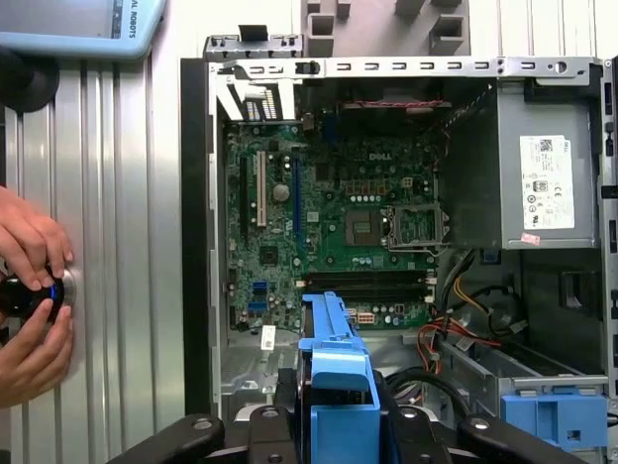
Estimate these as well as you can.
I'd like the distance from the camera to the small black knob at (20, 296).
42.7 centimeters
In this picture, how far from the camera is the spot at pixel (29, 64)?
46.6 centimeters
need distance the spot at pixel (29, 64) to the small black knob at (20, 296)
27.4 centimeters
Which one is deeper in the image, the spot at pixel (49, 37) or the spot at pixel (254, 31)?
The spot at pixel (49, 37)
Which of the spot at pixel (207, 143) and the spot at pixel (305, 372) is the camera farther from?
The spot at pixel (207, 143)
